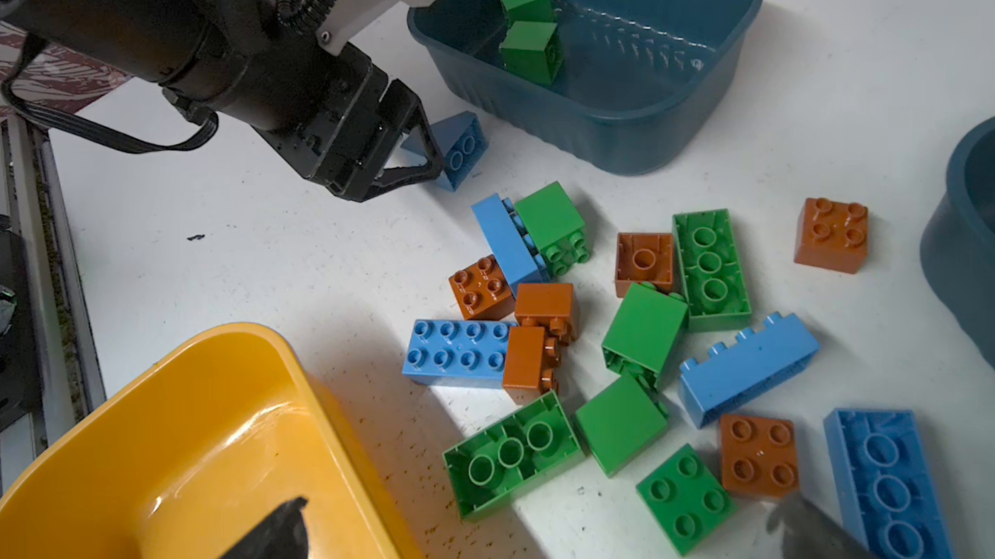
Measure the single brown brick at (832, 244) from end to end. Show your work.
Physical size ≈ 3.7 cm
Opposite edges: (828, 270), (839, 202)
Size in the image = √((839 - 828)² + (270 - 202)²) = 69 px
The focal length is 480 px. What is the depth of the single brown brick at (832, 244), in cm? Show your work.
Distance = focal length × physical size / size in the image = 480 × 3.7 / 69 = 25.7 cm
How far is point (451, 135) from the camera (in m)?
0.348
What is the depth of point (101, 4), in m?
0.167
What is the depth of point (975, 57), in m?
0.331
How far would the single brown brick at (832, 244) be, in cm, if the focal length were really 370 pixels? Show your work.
Distance = focal length × physical size / size in the image = 370 × 3.7 / 69 = 19.8 cm
